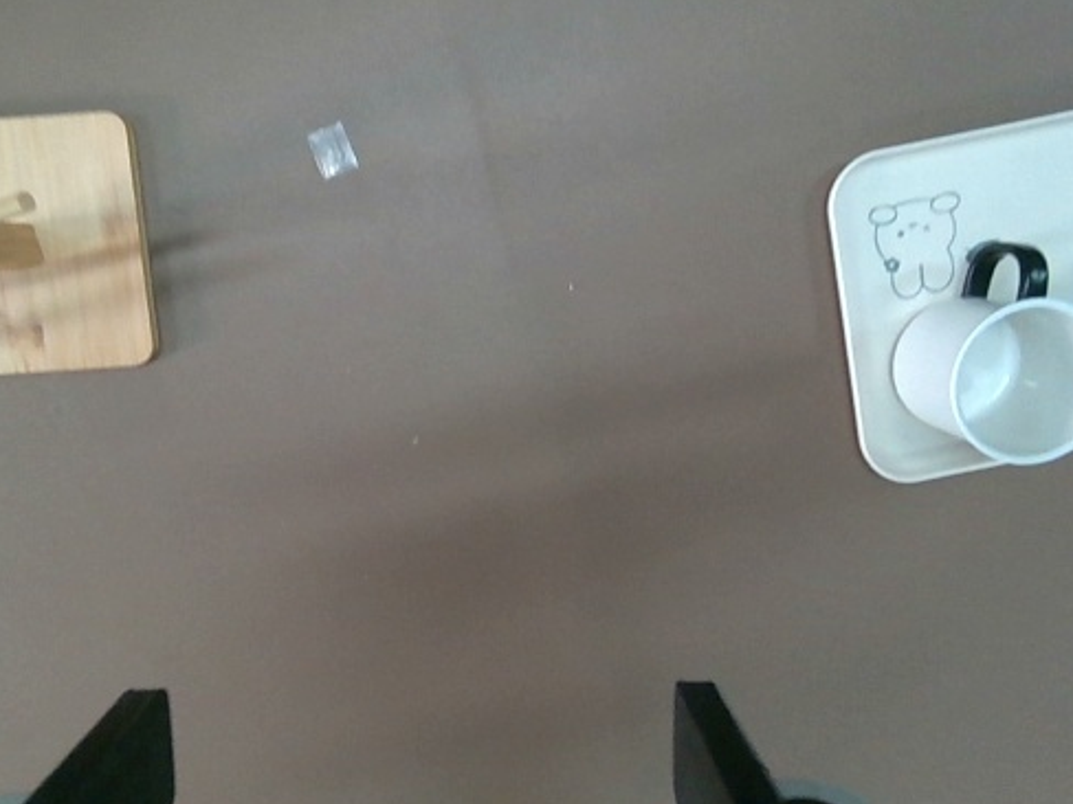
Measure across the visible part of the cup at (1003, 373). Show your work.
Physical span ≈ 9.5 cm
Edges: (950, 434), (1066, 302)
Apparent span = sqrt((1066 - 950)^2 + (434 - 302)^2) = 176 px
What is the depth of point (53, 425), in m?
0.563
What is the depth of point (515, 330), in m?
0.556
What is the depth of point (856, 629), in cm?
59.1
